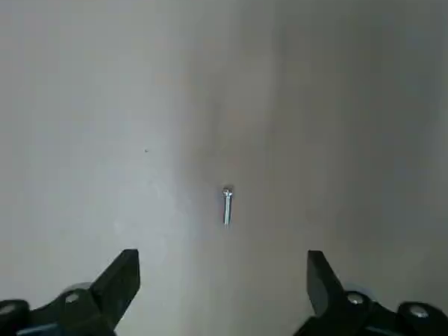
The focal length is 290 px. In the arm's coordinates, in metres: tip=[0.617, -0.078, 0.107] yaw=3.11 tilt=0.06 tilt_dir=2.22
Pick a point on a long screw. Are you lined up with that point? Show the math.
Long screw: pixel (226, 205)
Where the gripper would land: (228, 196)
Error right in the picture ~ -0.002 m
Error up in the picture ~ -0.008 m
Picture right, in the arm's axes = (cos(yaw), sin(yaw)) = (cos(3.11), sin(3.11)) = (-1.000, 0.032)
Picture up, in the arm's axes = (-sin(yaw), cos(yaw)) = (-0.032, -1.000)
Move = error right * picture right + error up * picture up = -0.002 * (-1.000, 0.032) + (-0.008) * (-0.032, -1.000) = (0.002, 0.008) m
Target = tip + move = (0.617, -0.078) + (0.002, 0.008) = (0.619, -0.070) m
Distance to move = sqrt(0.002**2 + 0.008**2) = 0.008 m
Lined up (within 0.02 m)? 0.008 < 0.02, so yes
